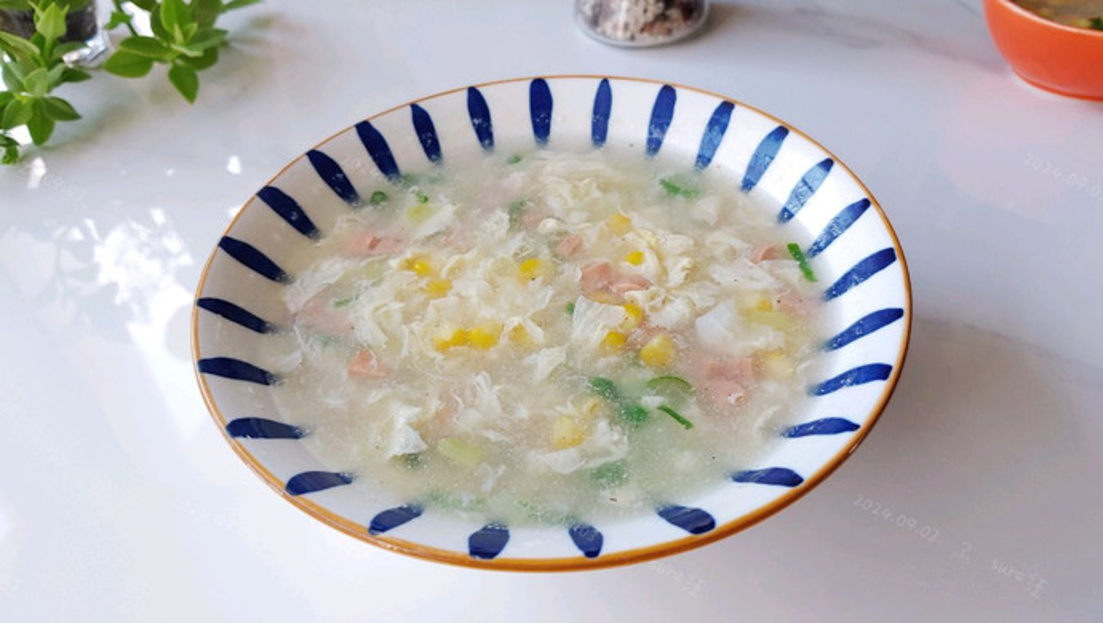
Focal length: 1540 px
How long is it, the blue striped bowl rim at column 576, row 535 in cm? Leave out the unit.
19.4
